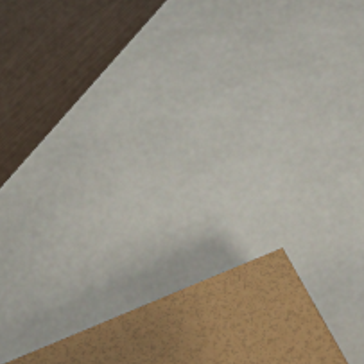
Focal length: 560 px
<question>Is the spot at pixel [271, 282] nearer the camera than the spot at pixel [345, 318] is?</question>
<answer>Yep</answer>
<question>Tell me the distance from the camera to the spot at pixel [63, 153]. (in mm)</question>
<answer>I'd estimate 444mm.</answer>
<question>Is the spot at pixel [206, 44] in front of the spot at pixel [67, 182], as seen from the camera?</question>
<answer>Nope</answer>
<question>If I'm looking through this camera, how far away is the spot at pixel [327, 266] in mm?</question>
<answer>I'd say 286mm.</answer>
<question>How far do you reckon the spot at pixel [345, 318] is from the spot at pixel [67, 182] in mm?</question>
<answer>I'd say 228mm.</answer>
